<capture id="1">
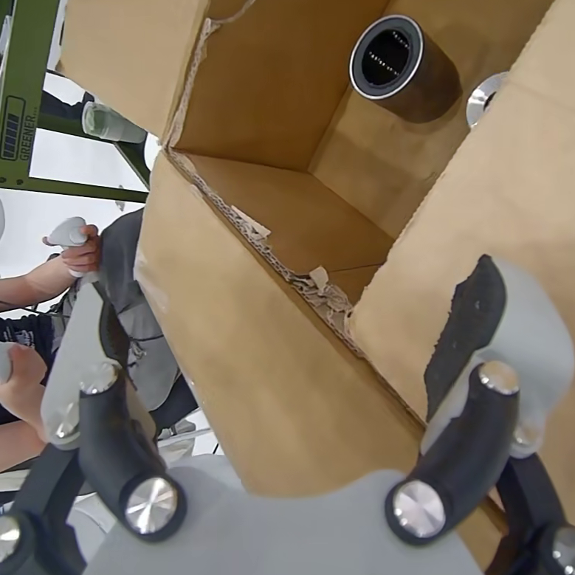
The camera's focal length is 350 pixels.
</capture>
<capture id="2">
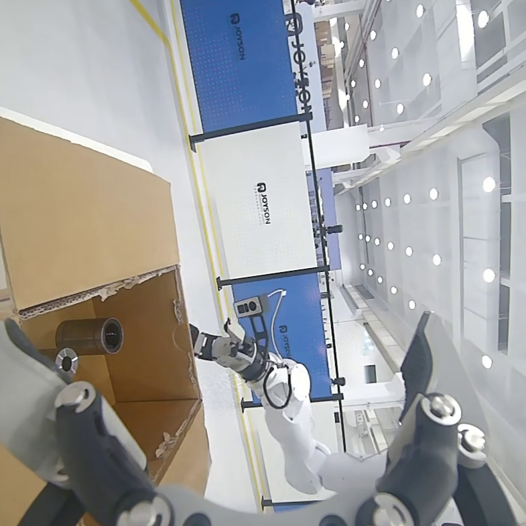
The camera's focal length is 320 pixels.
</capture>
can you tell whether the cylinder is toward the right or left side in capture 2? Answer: left
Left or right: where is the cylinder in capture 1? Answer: right
